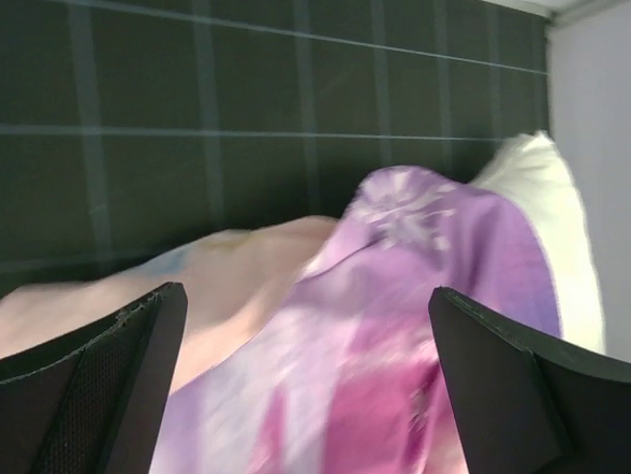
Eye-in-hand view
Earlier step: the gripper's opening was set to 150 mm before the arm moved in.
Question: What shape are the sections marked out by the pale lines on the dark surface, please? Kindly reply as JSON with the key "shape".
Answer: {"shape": "rectangular"}

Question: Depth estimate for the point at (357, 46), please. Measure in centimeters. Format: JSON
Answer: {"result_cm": 49.3}

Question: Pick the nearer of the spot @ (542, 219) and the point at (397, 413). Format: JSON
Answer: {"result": "point at (397, 413)"}

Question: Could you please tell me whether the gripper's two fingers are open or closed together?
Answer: The gripper's two fingers are open, with a wide gap between them.

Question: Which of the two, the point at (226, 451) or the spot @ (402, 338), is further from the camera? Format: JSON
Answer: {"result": "spot @ (402, 338)"}

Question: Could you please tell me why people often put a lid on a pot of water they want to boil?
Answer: A lid keeps the heat in, so the water boils sooner.

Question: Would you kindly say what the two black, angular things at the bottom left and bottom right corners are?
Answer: They are the fingers of the gripper.

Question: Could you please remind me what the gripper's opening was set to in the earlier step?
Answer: The gripper's opening was set to 150 mm.

